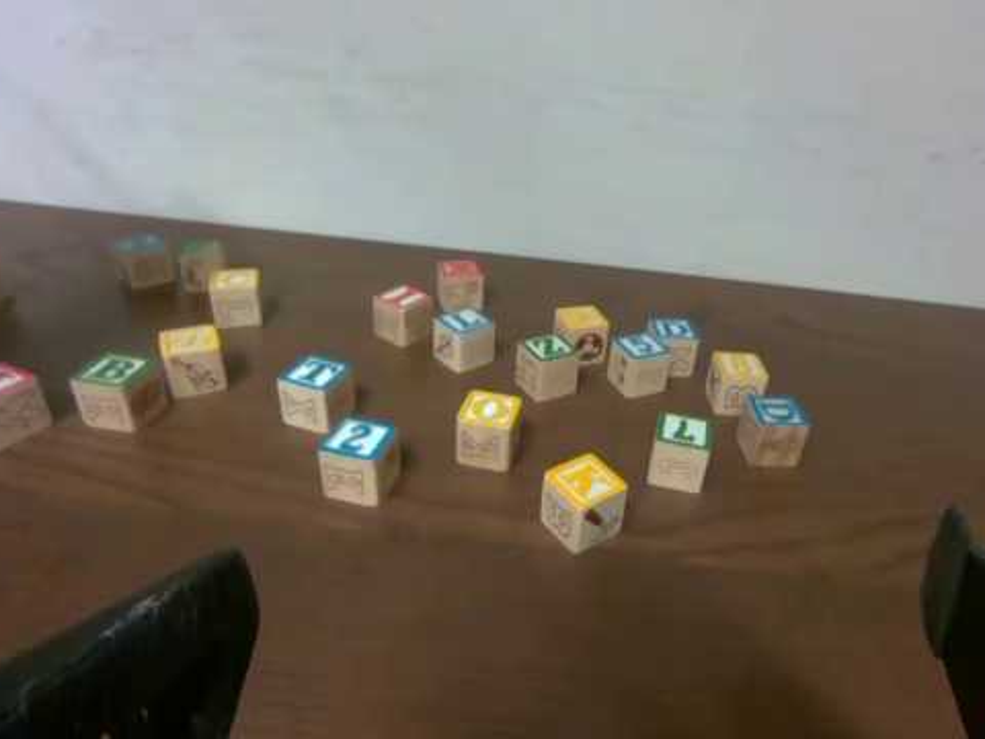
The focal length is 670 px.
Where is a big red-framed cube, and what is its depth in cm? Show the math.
Position in the image: (401, 306)
Edges: (403, 286), (403, 345)
Apparent span = 345 - 286 = 59 px
Physical span ~ 4.2 cm
Distance = focal length * physical span / apparent span = 670 * 4.2 / 59 = 47.7 cm
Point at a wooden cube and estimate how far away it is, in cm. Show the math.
Position in the image: (583, 491)
Edges: (545, 521), (622, 482)
Apparent span = sqrt((622 - 545)**2 + (521 - 482)**2) = 86 px
Physical span ~ 4.3 cm
Distance = focal length * physical span / apparent span = 670 * 4.3 / 86 = 33.5 cm
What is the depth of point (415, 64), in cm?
53.9
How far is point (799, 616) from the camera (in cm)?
29.8
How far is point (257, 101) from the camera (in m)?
0.557
